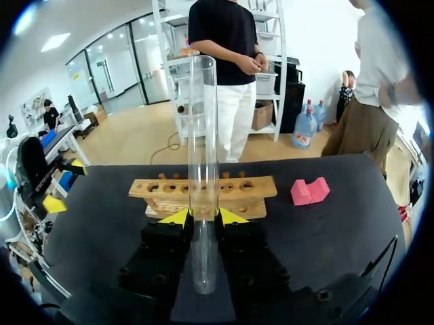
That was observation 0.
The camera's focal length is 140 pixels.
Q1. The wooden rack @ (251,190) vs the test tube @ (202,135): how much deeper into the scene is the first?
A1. 0.11 m

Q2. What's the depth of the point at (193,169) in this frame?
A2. 0.09 m

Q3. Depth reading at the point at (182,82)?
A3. 1.20 m

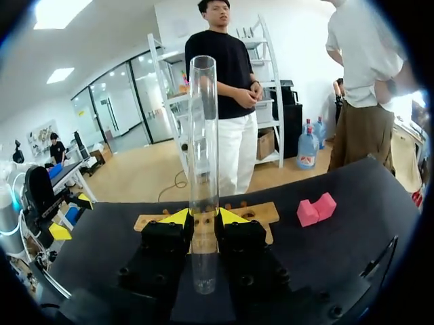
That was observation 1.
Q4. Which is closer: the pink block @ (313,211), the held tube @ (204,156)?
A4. the held tube

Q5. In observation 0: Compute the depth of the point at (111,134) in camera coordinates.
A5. 2.29 m

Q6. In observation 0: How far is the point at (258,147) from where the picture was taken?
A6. 1.56 m

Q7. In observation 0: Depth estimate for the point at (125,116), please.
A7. 2.85 m

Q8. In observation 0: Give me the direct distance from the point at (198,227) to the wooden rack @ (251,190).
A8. 0.13 m

